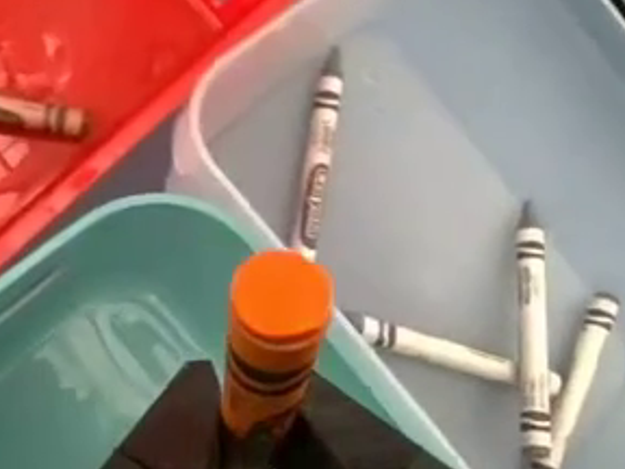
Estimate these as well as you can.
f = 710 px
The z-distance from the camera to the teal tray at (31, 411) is 18.7 cm.
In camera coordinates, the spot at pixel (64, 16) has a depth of 21.6 cm.
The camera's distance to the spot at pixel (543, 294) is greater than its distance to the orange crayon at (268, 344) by 18.8 cm.
